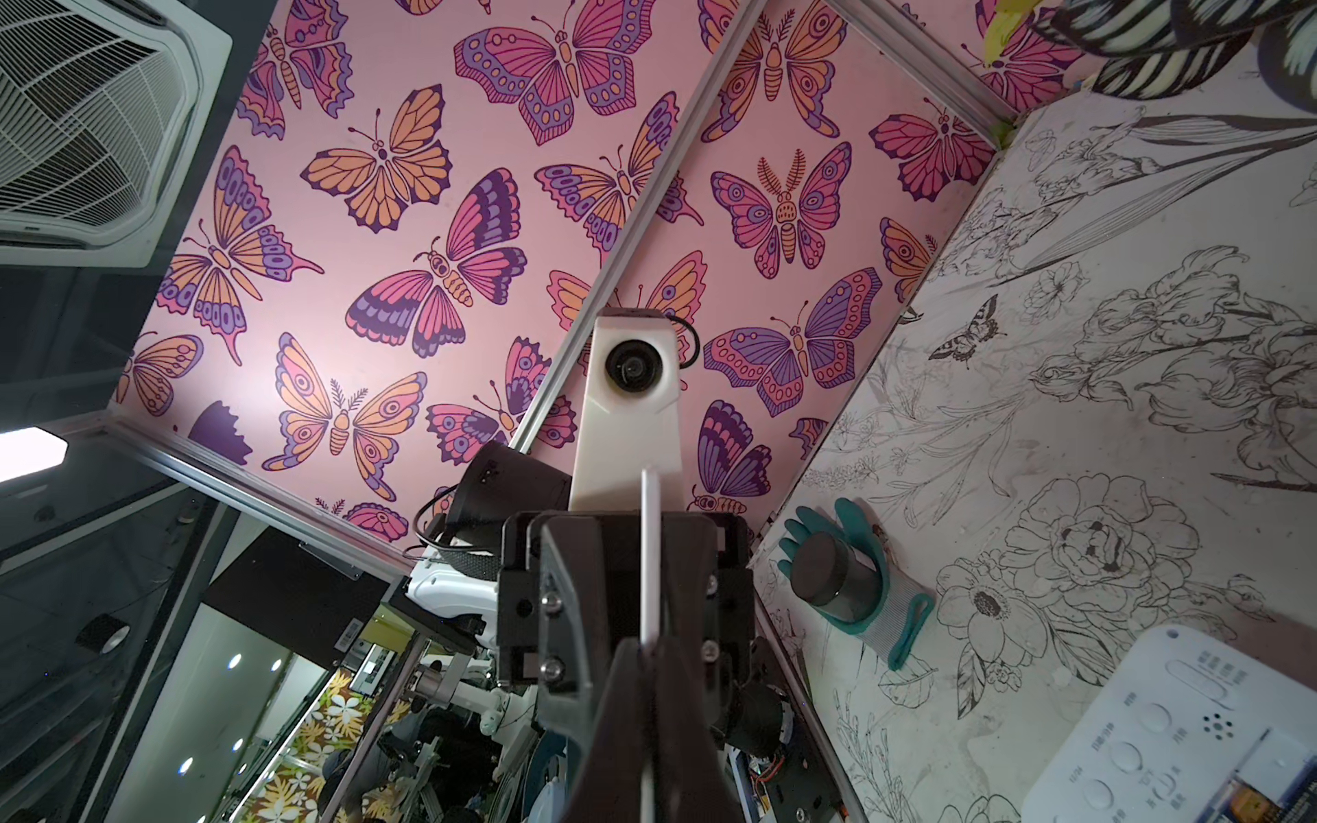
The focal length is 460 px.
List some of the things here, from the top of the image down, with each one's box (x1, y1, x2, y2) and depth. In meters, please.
1. teal glove: [778, 498, 933, 670], 0.514 m
2. white electronic device: [407, 549, 497, 648], 0.395 m

